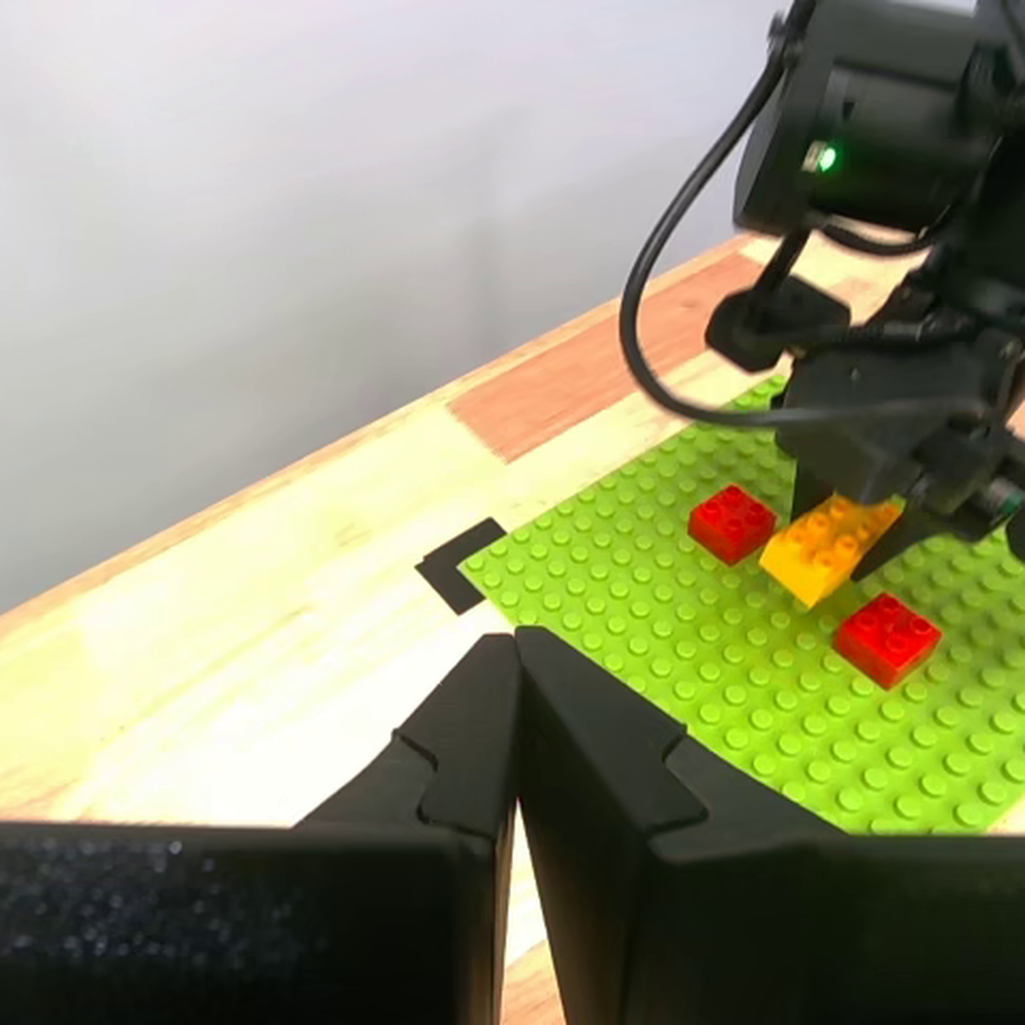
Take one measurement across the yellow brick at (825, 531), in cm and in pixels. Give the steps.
Physical size ≈ 3.1 cm
Edge pixels: (808, 514), (858, 564)
Size in pixels = √((858 - 808)² + (564 - 514)²) = 71 px
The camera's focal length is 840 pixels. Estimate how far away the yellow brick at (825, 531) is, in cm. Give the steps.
Distance from the camera = focal length · physical size / size in pixels = 840 · 3.1 / 71 = 36.7 cm
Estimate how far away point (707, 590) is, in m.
0.436
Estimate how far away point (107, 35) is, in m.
0.807
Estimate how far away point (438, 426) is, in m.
0.565
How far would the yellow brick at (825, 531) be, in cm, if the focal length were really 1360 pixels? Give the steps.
Distance from the camera = focal length · physical size / size in pixels = 1360 · 3.1 / 71 = 59.4 cm
